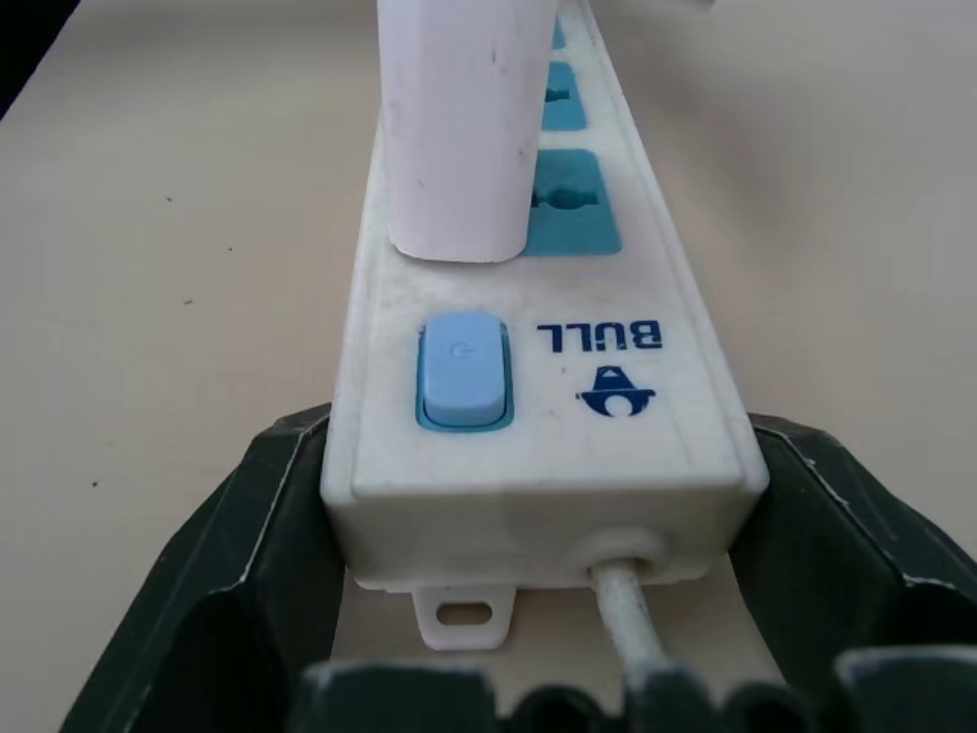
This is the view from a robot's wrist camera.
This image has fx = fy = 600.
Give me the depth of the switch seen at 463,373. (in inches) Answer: Around 3.1 inches
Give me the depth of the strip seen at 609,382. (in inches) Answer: Around 3.2 inches
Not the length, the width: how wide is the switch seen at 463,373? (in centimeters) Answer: Around 1.3 centimeters
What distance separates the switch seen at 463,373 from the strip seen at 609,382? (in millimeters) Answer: Around 20 millimeters
